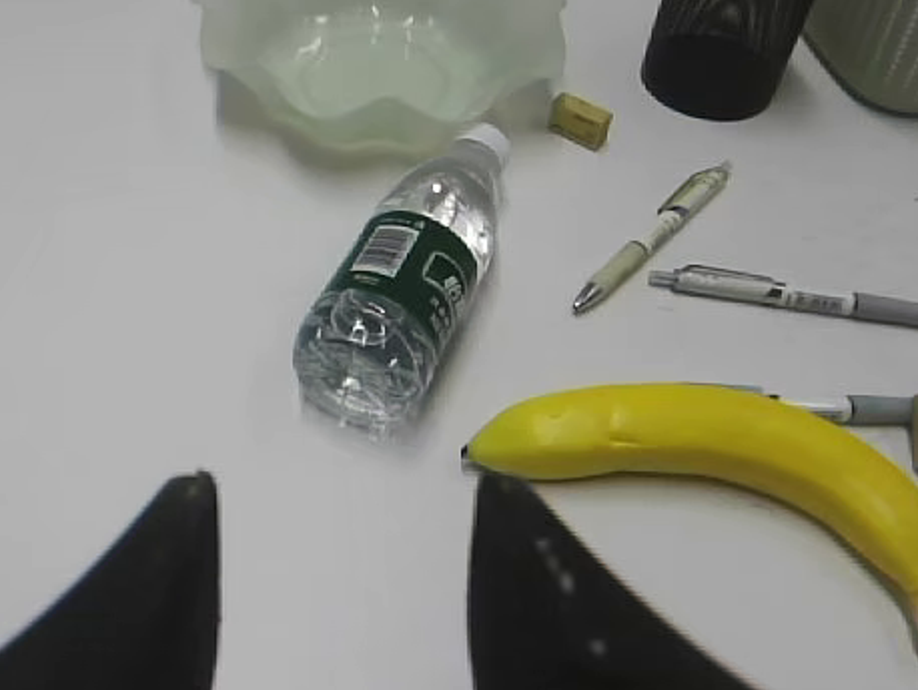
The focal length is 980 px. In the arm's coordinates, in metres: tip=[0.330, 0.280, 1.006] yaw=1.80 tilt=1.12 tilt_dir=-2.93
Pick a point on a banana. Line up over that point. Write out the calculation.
Banana: pixel (722, 468)
Spot straight below the gripper: below the picture
Offset right in the picture ~ 0.167 m
Offset up in the picture ~ 0.155 m
Picture right, in the arm's axes = (cos(yaw), sin(yaw)) = (cos(1.80), sin(1.80)) = (-0.227, 0.974)
Picture up, in the arm's axes = (-sin(yaw), cos(yaw)) = (-0.974, -0.227)
Move = offset right * picture right + offset up * picture up = 0.167 * (-0.227, 0.974) + 0.155 * (-0.974, -0.227) = (-0.189, 0.127) m
Target = tip + move = (0.330, 0.280) + (-0.189, 0.127) = (0.141, 0.407) m
Length of the move = sqrt((-0.189)**2 + 0.127**2) = 0.228 m
Lined up already (within 0.02 m)? 0.228 >= 0.02, so no
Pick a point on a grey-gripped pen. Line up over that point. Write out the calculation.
Grey-gripped pen: pixel (812, 297)
Spot straight below the gripper: below the picture
Offset right in the picture ~ 0.241 m
Offset up in the picture ~ 0.260 m
Picture right, in the arm's axes = (cos(yaw), sin(yaw)) = (cos(1.80), sin(1.80)) = (-0.227, 0.974)
Picture up, in the arm's axes = (-sin(yaw), cos(yaw)) = (-0.974, -0.227)
Move = offset right * picture right + offset up * picture up = 0.241 * (-0.227, 0.974) + 0.260 * (-0.974, -0.227) = (-0.308, 0.176) m
Target = tip + move = (0.330, 0.280) + (-0.308, 0.176) = (0.022, 0.456) m
Length of the move = sqrt((-0.308)**2 + 0.176**2) = 0.355 m
Lined up already (within 0.02 m)? 0.355 >= 0.02, so no
